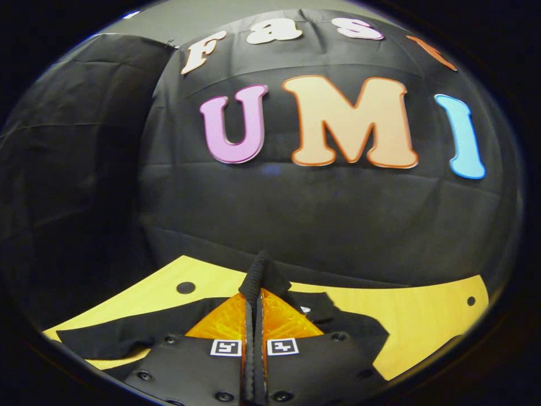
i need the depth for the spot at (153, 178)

77.5 cm

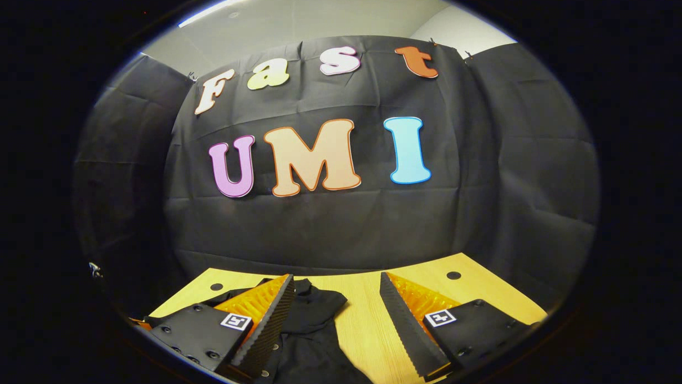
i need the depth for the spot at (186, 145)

70.3 cm

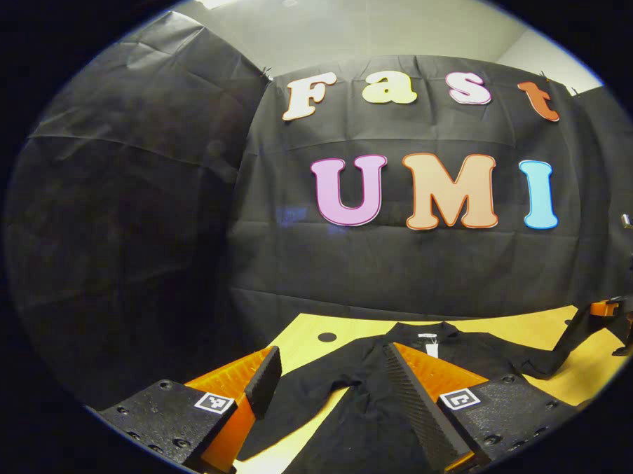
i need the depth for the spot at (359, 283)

78.8 cm

